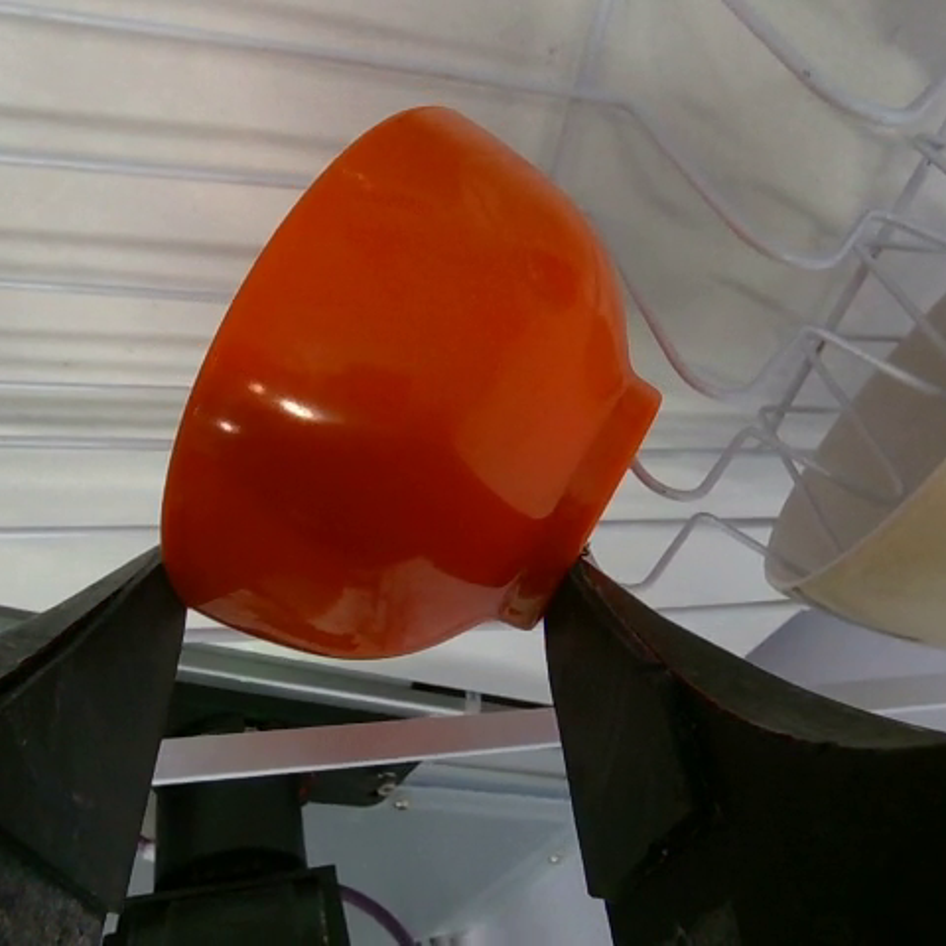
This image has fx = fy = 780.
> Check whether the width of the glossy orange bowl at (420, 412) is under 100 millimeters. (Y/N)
Y
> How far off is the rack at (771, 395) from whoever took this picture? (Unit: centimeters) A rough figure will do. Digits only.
29
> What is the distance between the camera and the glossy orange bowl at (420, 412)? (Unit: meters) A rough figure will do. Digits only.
0.11
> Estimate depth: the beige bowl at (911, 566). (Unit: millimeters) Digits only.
173
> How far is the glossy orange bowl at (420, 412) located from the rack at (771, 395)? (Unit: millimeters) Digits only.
225
